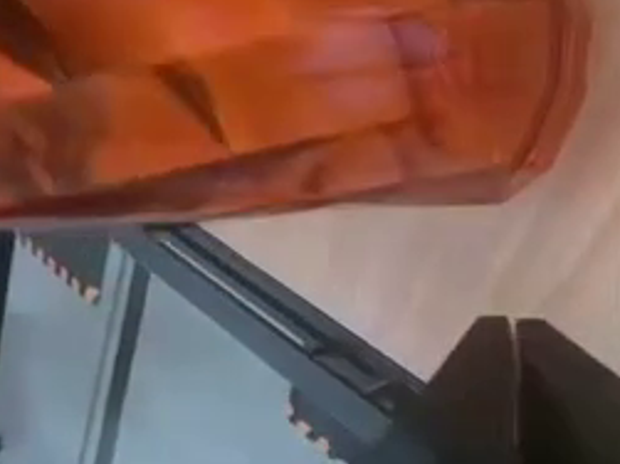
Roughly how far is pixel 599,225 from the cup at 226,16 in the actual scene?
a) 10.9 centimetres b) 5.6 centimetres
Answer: a
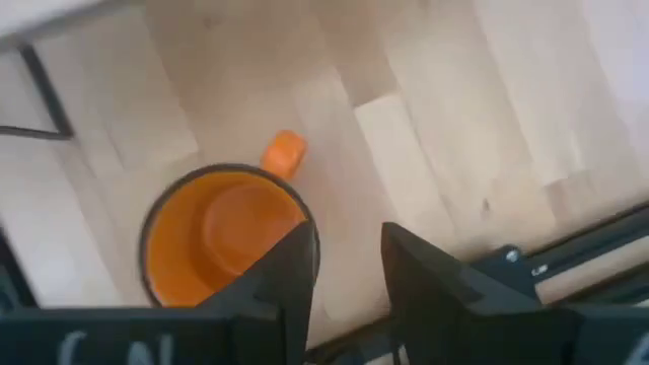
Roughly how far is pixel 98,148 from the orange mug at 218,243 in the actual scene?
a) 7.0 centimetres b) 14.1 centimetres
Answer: b
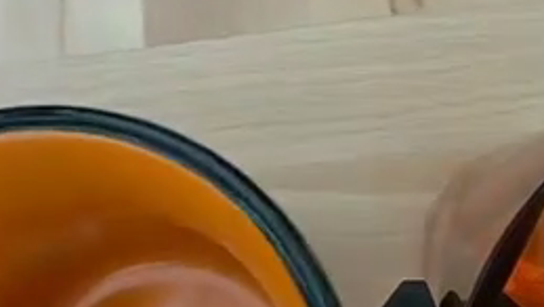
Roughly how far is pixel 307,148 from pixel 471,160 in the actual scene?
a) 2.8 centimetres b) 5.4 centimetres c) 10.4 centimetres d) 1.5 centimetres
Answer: b
